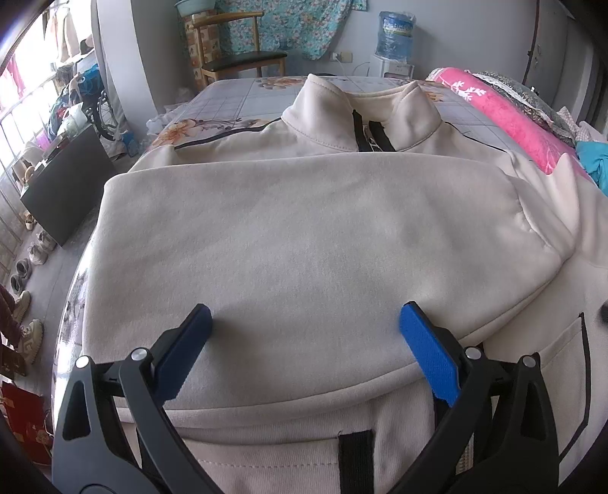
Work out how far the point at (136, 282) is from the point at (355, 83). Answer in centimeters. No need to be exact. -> 47 cm.
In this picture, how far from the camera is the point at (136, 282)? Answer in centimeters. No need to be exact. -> 11 cm.
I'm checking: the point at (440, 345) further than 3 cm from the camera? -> Yep.
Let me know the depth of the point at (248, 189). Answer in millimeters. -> 161 mm.
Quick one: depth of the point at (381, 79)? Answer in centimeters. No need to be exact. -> 41 cm.
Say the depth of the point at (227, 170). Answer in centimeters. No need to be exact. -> 17 cm.
